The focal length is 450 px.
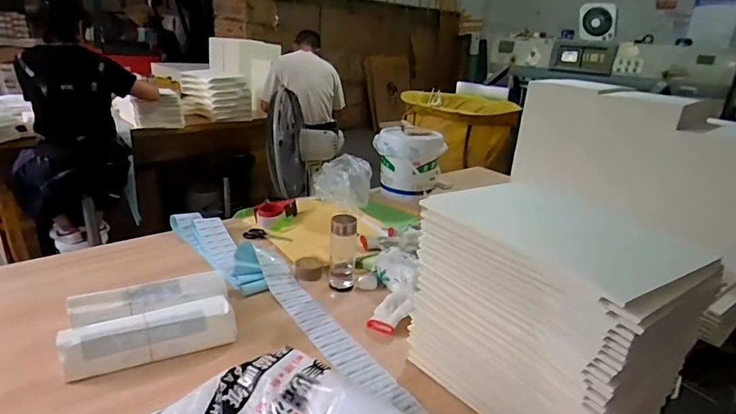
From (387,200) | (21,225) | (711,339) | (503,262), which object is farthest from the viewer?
(21,225)

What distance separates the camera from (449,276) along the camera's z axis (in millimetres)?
780

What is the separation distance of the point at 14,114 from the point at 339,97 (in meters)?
1.64

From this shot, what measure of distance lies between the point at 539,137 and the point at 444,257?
41.05 inches

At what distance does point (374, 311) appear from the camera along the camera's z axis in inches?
40.51

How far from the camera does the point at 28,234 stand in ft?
7.44

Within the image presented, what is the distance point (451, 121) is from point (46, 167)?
2012mm

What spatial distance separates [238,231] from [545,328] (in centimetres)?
97.0

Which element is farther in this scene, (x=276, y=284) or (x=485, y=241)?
(x=276, y=284)

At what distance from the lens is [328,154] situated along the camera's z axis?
1.69 m

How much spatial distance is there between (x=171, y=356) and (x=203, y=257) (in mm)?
390

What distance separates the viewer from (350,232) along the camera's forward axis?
41.78 inches

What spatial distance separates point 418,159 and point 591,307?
1.10 m

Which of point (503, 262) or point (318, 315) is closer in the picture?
point (503, 262)

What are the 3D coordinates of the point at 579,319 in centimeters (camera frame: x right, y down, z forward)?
(27.1, 14.3, 57.6)

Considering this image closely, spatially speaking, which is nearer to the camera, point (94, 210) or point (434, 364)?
point (434, 364)

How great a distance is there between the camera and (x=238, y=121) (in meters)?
2.67

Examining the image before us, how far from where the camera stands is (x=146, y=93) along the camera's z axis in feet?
6.87

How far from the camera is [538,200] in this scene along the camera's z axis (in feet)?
5.08

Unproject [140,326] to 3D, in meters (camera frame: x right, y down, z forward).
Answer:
(-0.418, 0.220, 0.828)

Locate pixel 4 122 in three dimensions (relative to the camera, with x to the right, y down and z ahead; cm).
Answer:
(-162.1, -37.6, 201.0)

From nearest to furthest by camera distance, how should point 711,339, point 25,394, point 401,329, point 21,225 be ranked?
point 25,394
point 401,329
point 711,339
point 21,225

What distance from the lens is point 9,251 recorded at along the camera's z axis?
2233mm
